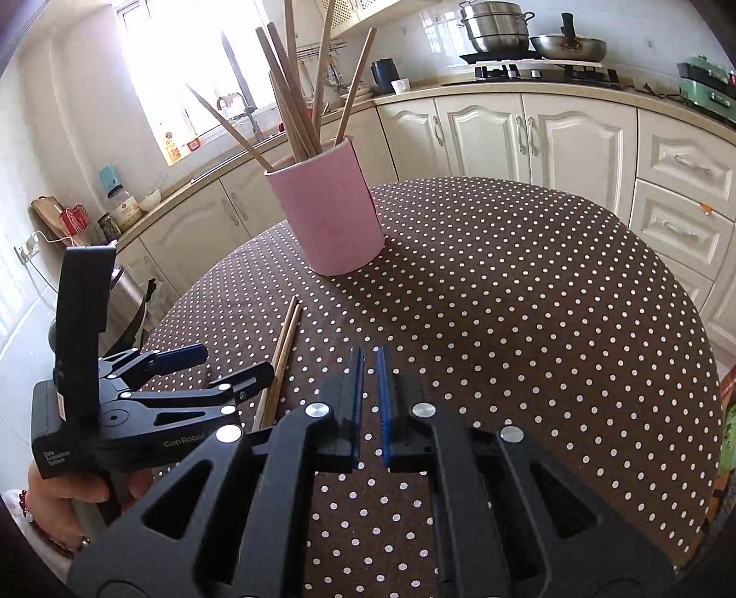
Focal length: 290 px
Operator: Before I pick it up, is the pink cup wider than 5.8 cm? Return JSON.
Robot: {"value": true}
Operator: What depth does the camera see the chopstick at x=264, y=416 at in cm? No need to be exact. Return JSON.
Robot: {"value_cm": 16}
Operator: For this photo, is the pink cup or the polka-dot cloth closer to the camera? Return JSON.
Robot: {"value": "polka-dot cloth"}
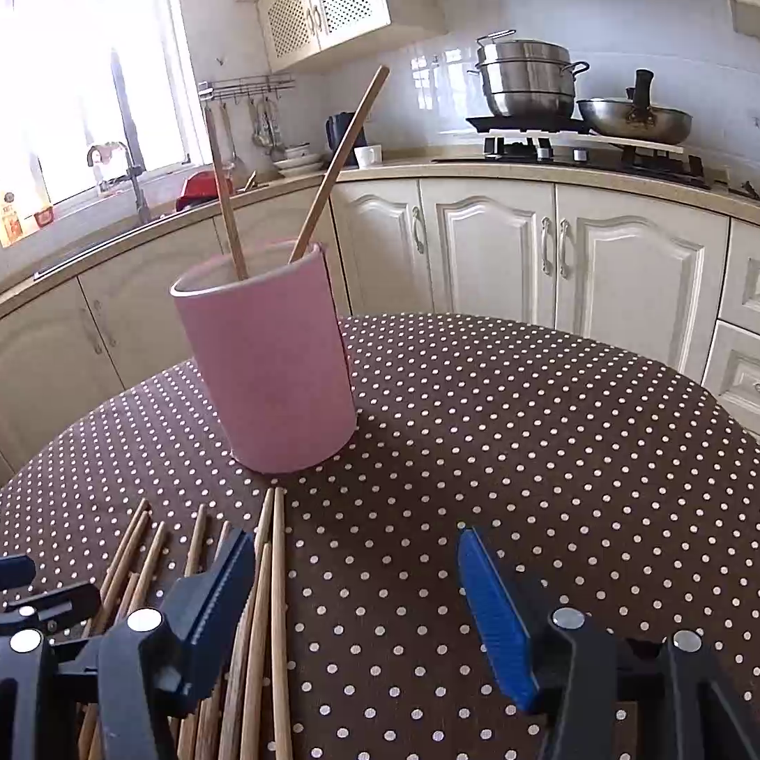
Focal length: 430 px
Operator: What depth does the camera see the pink cup at in cm? No need to be exact. Return JSON.
Robot: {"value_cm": 19}
Operator: For this photo, is the polka-dot cloth or the wooden chopstick at x=278, y=640 closer to the camera? Return JSON.
Robot: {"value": "wooden chopstick"}
